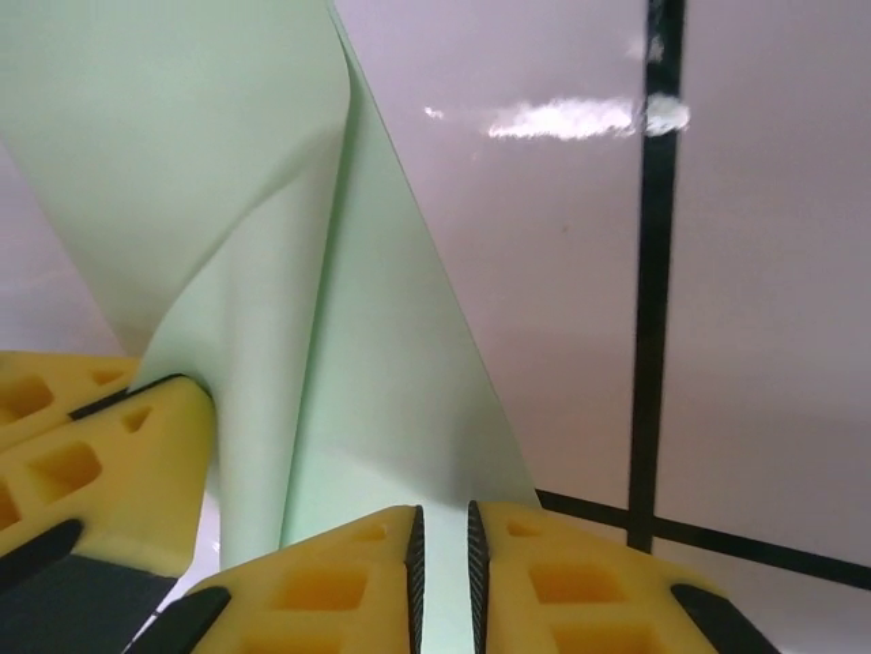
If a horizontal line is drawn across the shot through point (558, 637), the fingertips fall above it.
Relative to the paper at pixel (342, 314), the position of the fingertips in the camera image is lower.
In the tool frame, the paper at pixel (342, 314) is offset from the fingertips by 2 centimeters left, 3 centimeters up and 2 centimeters forward.
